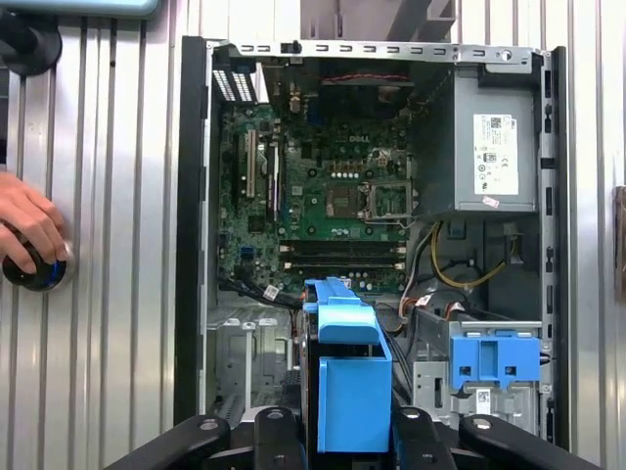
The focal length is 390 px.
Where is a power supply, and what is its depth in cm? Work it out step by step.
Location: (494, 147)
Edge pixels: (474, 66), (479, 211)
Size in the image = sqrt((479 - 474)^2 + (211 - 66)^2) = 145 px
Actual size ≈ 14.0 cm
Depth = focal length * actual size / size in the image = 390 * 14.0 / 145 = 37.7 cm
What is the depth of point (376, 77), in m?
0.364
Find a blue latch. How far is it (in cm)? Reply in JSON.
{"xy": [494, 358], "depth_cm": 35.6}
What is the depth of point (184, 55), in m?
0.349
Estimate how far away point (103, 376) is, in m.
0.512
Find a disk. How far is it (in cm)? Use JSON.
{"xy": [349, 376], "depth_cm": 10.9}
